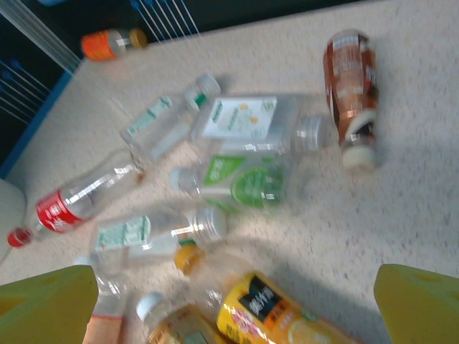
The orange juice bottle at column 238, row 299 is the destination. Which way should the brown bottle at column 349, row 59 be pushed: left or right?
left
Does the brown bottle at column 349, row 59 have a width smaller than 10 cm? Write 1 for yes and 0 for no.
1
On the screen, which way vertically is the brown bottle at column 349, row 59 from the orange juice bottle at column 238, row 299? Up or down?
up
